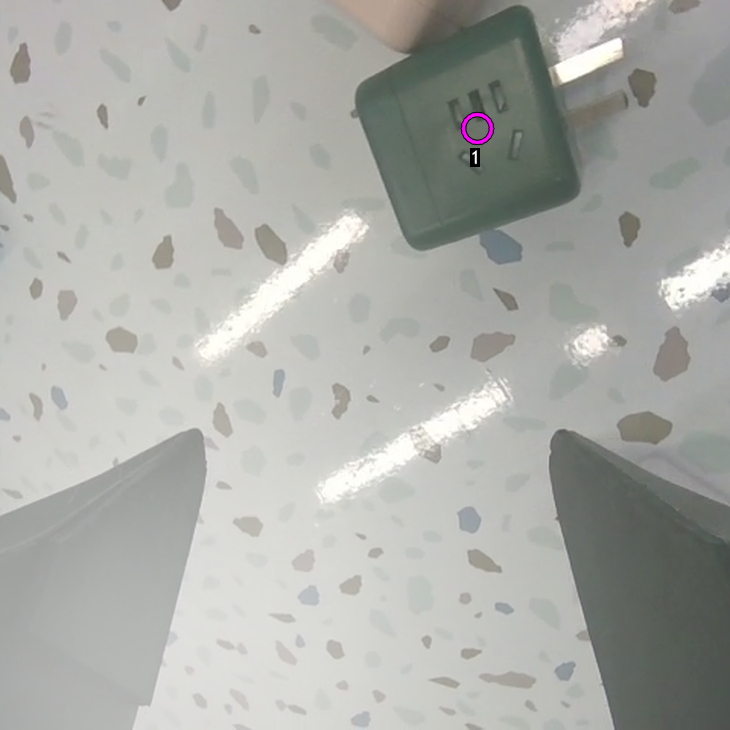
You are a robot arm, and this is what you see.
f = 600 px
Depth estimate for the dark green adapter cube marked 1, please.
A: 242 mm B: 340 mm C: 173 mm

C

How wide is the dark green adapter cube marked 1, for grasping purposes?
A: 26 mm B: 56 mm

B

